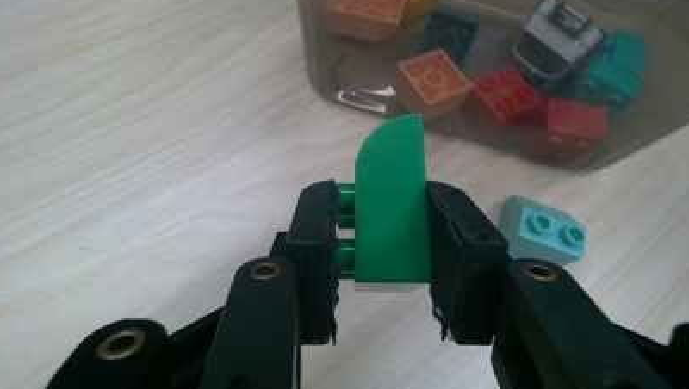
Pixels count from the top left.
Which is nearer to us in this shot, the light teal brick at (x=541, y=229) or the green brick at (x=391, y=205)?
green brick

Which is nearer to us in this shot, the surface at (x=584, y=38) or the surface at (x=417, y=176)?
surface at (x=417, y=176)

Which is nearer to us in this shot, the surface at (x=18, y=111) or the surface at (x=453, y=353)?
surface at (x=453, y=353)

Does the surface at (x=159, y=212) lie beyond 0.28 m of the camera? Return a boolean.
False

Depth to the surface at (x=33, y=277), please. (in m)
0.180

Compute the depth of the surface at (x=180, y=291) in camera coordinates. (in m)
0.182

